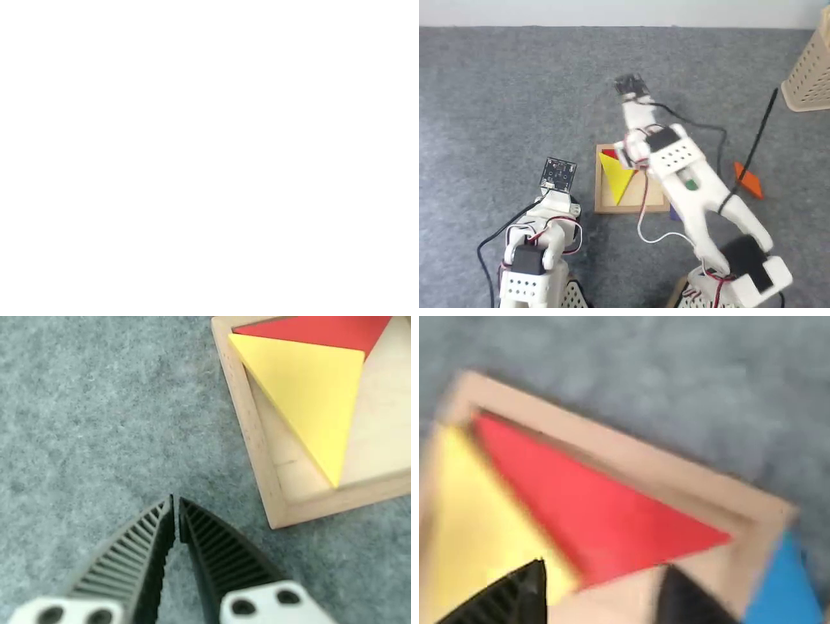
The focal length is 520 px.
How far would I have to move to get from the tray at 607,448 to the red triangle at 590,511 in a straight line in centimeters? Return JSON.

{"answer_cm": 2.2}

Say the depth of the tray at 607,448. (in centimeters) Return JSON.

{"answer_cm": 17.4}

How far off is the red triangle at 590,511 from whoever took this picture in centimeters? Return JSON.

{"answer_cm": 17.3}

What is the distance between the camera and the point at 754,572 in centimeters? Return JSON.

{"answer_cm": 17.4}

